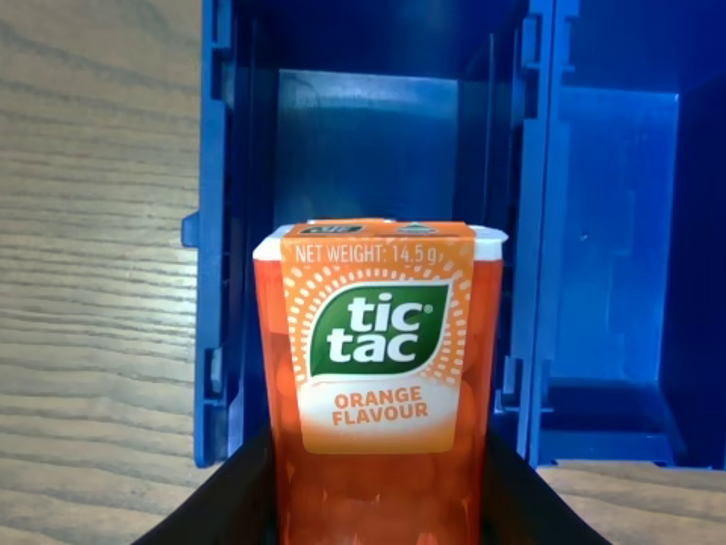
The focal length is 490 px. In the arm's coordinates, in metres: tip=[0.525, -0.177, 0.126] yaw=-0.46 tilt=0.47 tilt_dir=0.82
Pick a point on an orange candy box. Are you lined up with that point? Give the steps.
Orange candy box: at (380, 377)
Going straight down, the gripper lands at: (370, 455)
Gap right in the picture ≈ 0.000 m
Gap up in the picture ≈ 0.021 m
Picture right, in the arm's axes = (cos(yaw), sin(yaw)) = (cos(-0.46), sin(-0.46)) = (0.896, -0.444)
Picture up, in the arm's axes = (-sin(yaw), cos(yaw)) = (0.444, 0.896)
Move = gap right * picture right + gap up * picture up = 0.000 * (0.896, -0.444) + 0.021 * (0.444, 0.896) = (0.009, 0.019) m
Goal = tip + move = (0.525, -0.177) + (0.009, 0.019) = (0.534, -0.158) m
Distance to move = sqrt(0.009^2 + 0.019^2) = 0.021 m
Lined up (within 0.02 m)? 0.021 >= 0.02, so no
